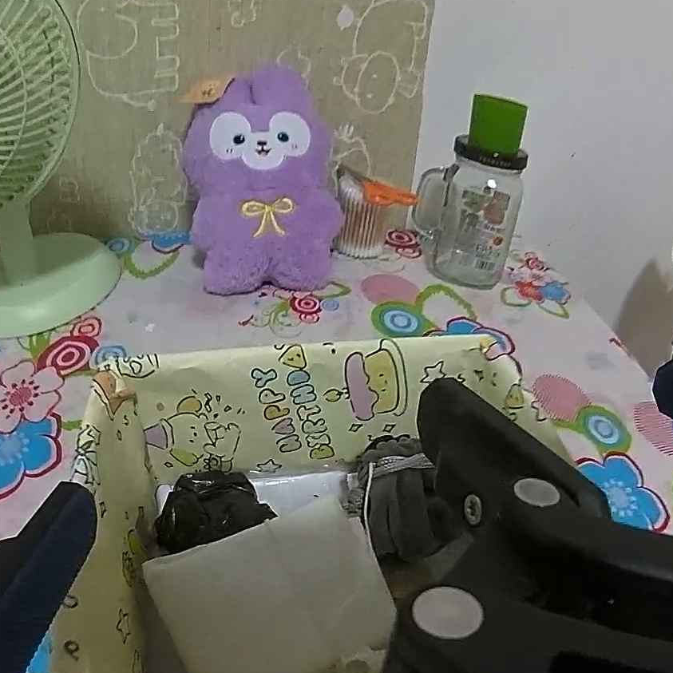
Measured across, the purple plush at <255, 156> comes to 12 centimeters.
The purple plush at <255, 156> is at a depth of 40 centimeters.
